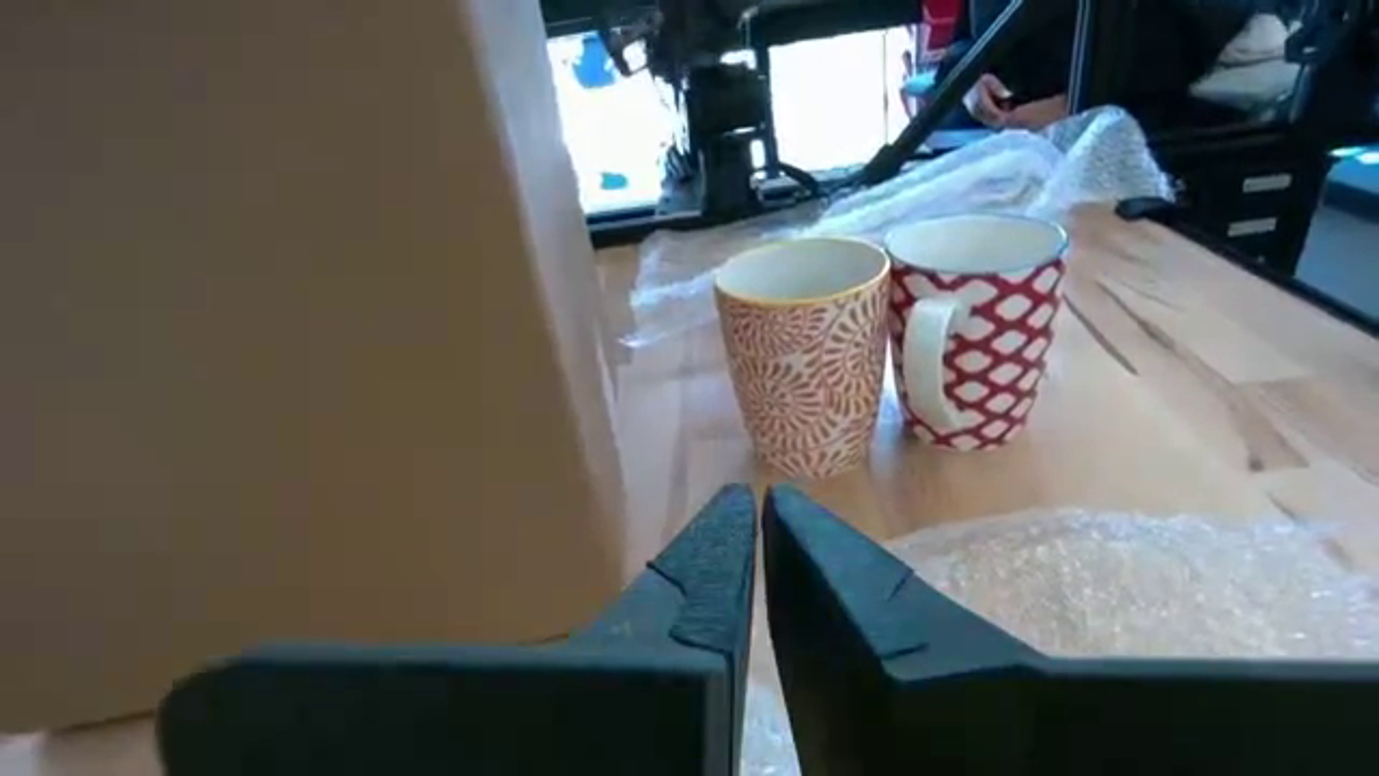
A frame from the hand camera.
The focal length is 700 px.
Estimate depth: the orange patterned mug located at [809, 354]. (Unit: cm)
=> The depth is 31.7cm.
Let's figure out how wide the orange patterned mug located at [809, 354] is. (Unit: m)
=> 0.075m or so.
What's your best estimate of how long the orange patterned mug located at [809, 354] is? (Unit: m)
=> About 0.126m.
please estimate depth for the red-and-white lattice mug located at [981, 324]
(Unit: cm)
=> Looks like 32.1cm.
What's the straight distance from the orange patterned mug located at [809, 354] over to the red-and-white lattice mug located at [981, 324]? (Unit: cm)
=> approx 8.2cm
